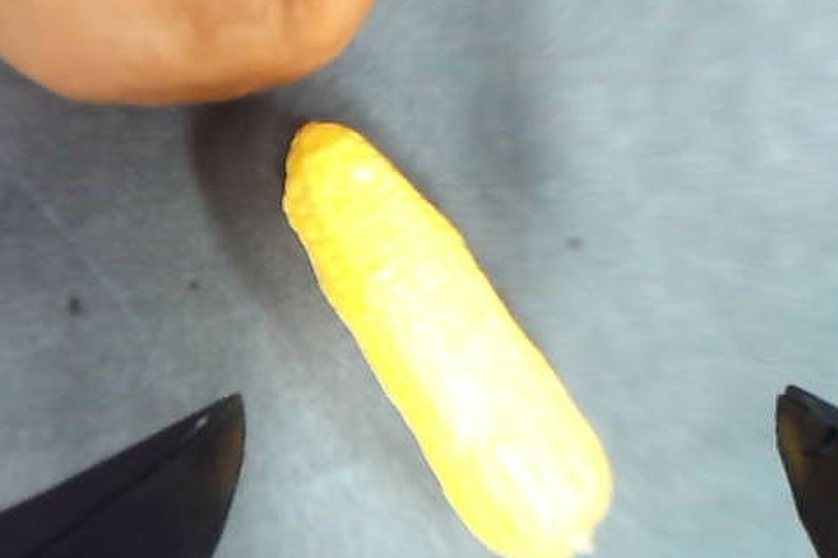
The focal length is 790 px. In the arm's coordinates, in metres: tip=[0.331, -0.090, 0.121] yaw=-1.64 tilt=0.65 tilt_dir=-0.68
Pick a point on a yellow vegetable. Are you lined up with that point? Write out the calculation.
Yellow vegetable: at (440, 336)
Spot straight below the gripper: (388, 407)
Offset right in the picture: about 0.009 m
Offset up in the picture: about 0.019 m
Picture right, in the arm's axes = (cos(yaw), sin(yaw)) = (cos(-1.64), sin(-1.64)) = (-0.069, -0.998)
Picture up, in the arm's axes = (-sin(yaw), cos(yaw)) = (0.998, -0.069)
Move = offset right * picture right + offset up * picture up = 0.009 * (-0.069, -0.998) + 0.019 * (0.998, -0.069) = (0.018, -0.010) m
Goal = tip + move = (0.331, -0.090) + (0.018, -0.010) = (0.349, -0.100) m
Distance to move = sqrt(0.018^2 + (-0.010)^2) = 0.021 m
Lined up (within 0.02 m)? 0.021 >= 0.02, so no
